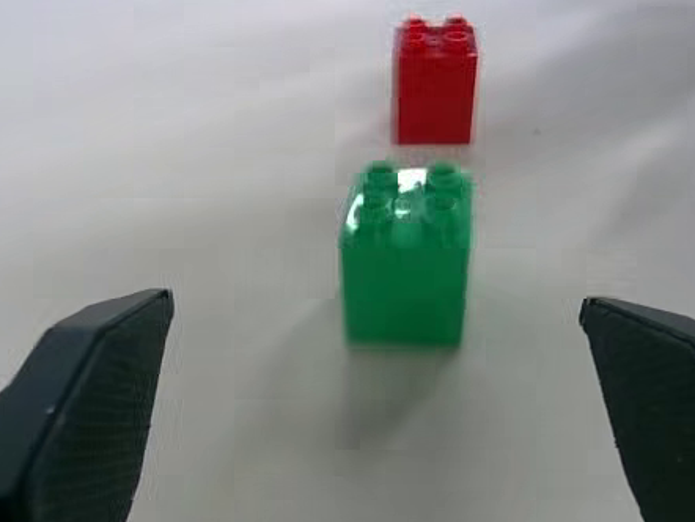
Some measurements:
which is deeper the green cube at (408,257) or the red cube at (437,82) My answer is the red cube.
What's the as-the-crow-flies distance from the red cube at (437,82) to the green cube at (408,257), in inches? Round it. roughly 5 in
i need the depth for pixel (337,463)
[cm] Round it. It's about 14 cm away.
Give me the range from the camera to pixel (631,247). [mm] Roughly 199 mm from the viewpoint.
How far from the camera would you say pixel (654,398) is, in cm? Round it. I'd say 8 cm.
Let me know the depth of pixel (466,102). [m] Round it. The depth is 0.25 m.
